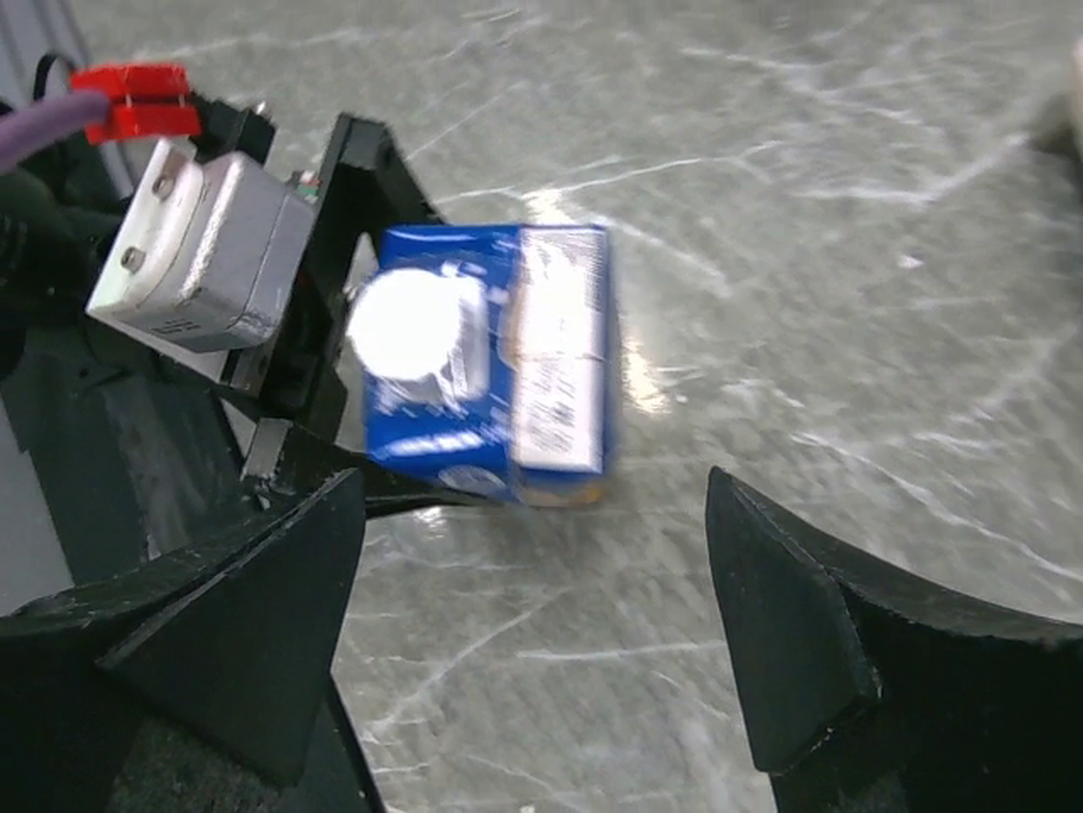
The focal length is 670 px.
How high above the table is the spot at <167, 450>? It's 0.0 inches up.
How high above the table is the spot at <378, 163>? It's 7.3 inches up.
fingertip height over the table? The drop is 9.6 inches.
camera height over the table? It's 15.4 inches up.
